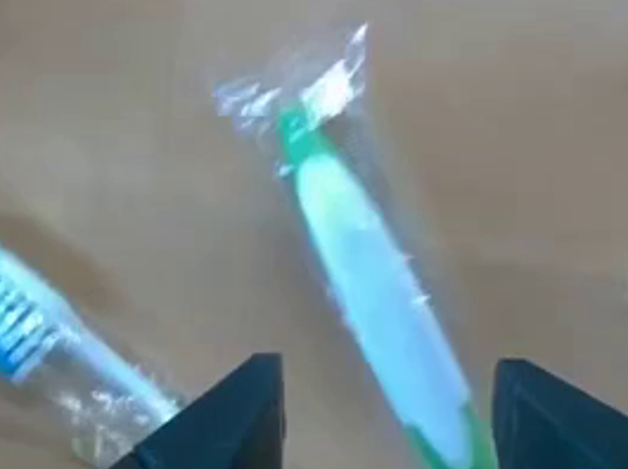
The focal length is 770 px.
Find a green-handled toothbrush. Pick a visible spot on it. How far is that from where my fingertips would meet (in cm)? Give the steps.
Where the fingertips would meet: pixel (383, 398), depth ≈ 11.0 cm
Green-handled toothbrush: pixel (373, 283), depth ≈ 13.7 cm
Ahead = object depth − fingertip depth = 13.7 − 11.0 = 2.7 cm
Right of the fingertips ≈ 0.1 cm
Down from the fingertips ≈ -1.6 cm
Total distance = √(ahead² + right² + down²) = √(2.7² + 0.1² + (-1.6)²) = 3.1 cm
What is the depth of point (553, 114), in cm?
13.2
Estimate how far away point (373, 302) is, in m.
0.14
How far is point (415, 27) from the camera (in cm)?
13.3
